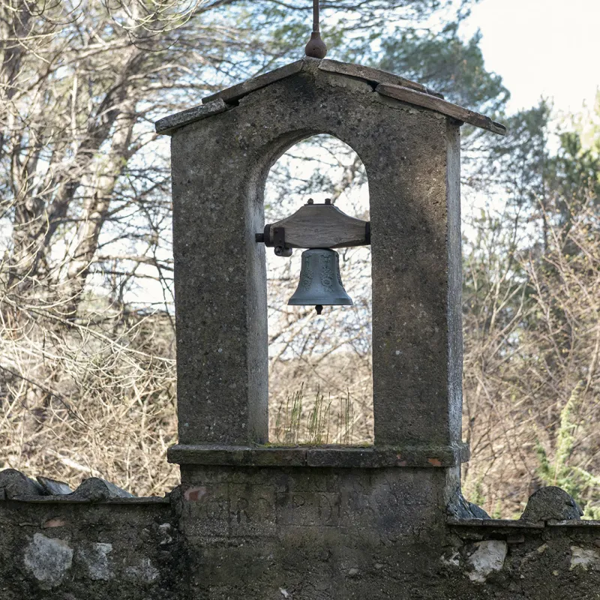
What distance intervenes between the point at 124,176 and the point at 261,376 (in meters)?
12.2

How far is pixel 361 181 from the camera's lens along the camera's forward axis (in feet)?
68.7

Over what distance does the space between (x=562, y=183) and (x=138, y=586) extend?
2473 centimetres

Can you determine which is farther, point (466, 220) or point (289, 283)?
point (466, 220)

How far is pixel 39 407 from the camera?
50.8 feet

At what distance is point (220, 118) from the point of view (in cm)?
730

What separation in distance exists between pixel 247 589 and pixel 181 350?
1061 mm

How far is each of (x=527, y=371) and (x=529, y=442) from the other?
1.33 meters

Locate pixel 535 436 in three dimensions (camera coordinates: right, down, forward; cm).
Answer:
(283, 164, 2037)

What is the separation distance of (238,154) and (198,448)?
4.14 feet

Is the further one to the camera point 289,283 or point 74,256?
point 289,283

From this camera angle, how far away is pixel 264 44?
68.6 feet

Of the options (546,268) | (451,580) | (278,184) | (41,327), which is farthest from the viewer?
(546,268)

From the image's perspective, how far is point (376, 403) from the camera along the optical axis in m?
6.87

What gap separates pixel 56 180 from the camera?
18437mm

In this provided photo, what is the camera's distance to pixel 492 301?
24.0m

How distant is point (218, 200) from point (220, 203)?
0.7 inches

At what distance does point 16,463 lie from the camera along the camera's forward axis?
15.9 meters

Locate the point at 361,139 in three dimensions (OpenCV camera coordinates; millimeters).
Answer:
(253, -656, 6953)

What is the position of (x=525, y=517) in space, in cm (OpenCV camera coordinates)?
(85, 82, 643)

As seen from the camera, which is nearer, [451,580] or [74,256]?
[451,580]

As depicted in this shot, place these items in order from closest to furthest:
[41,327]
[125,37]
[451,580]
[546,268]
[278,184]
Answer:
[451,580] → [41,327] → [125,37] → [278,184] → [546,268]

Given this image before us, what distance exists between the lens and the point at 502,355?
21.9 meters
